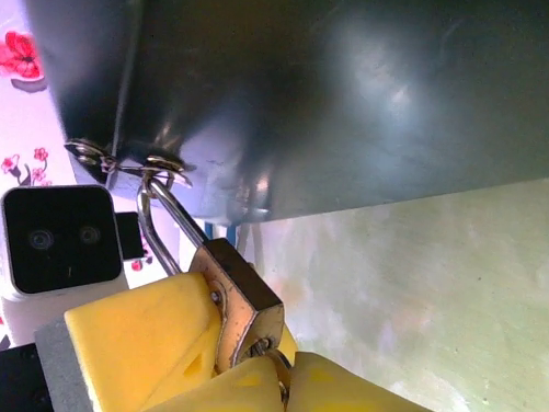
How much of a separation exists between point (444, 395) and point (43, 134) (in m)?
0.679

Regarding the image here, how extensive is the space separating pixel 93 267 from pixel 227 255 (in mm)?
95

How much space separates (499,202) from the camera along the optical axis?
13.9 centimetres

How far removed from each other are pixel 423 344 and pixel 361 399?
4.49 inches

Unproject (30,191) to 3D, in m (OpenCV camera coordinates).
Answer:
(-0.093, -0.006, 0.162)

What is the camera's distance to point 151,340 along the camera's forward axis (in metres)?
0.094

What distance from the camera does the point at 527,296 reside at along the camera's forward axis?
0.130m

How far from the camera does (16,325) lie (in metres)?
0.160

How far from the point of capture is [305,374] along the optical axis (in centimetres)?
8.0

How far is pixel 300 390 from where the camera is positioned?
0.073 meters

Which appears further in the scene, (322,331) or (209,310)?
(322,331)

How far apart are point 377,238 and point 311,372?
127 millimetres

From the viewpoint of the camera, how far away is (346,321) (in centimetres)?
22.6

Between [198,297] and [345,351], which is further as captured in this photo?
[345,351]

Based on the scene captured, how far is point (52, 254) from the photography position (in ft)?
0.531

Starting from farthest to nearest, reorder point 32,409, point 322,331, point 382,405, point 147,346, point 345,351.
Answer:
point 322,331
point 345,351
point 32,409
point 147,346
point 382,405

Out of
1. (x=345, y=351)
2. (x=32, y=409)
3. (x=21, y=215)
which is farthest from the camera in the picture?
(x=345, y=351)

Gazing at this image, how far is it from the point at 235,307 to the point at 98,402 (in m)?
0.036

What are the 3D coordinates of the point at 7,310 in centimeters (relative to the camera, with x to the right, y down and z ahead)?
(-10.2, 4.0, 16.1)

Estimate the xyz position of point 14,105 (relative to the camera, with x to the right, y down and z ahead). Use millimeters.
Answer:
(-392, -151, 641)

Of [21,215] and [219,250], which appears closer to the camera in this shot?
[219,250]

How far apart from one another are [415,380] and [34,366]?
14.4cm

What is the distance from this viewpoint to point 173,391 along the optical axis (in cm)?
9.2
